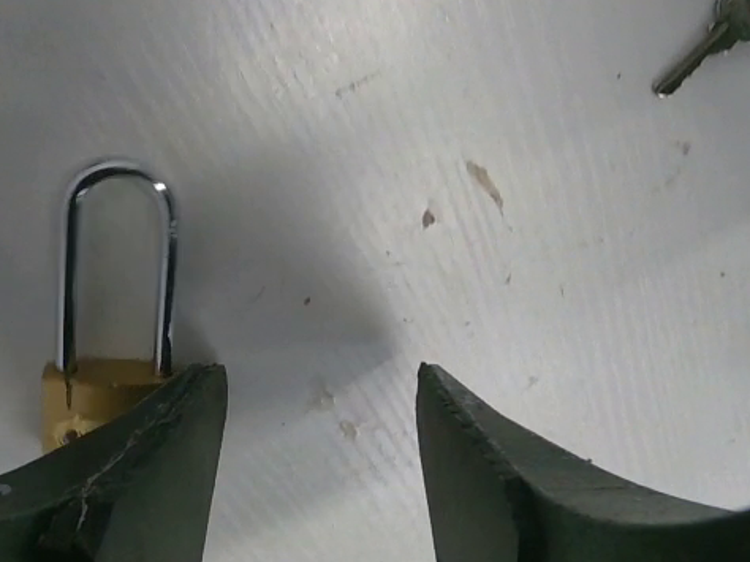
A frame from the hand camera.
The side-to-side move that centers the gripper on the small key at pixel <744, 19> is 101 mm right.
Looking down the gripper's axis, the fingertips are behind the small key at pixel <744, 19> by 66 mm.
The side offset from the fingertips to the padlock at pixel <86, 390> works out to 50 mm left.
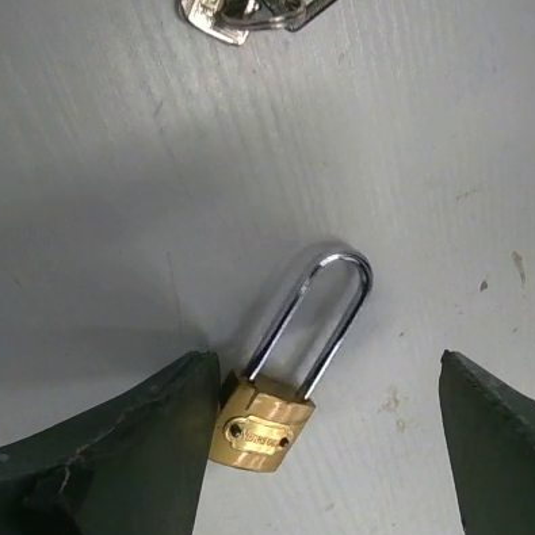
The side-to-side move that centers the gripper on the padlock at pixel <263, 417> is 18 mm left.
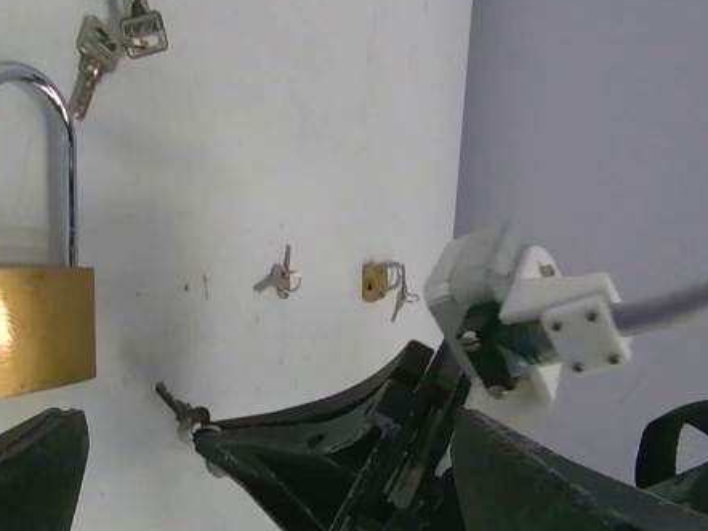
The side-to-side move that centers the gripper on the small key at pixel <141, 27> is 53 mm left.
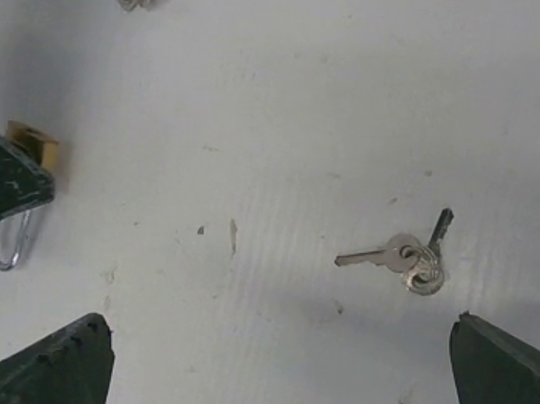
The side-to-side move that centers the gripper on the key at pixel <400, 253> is 44 mm right.
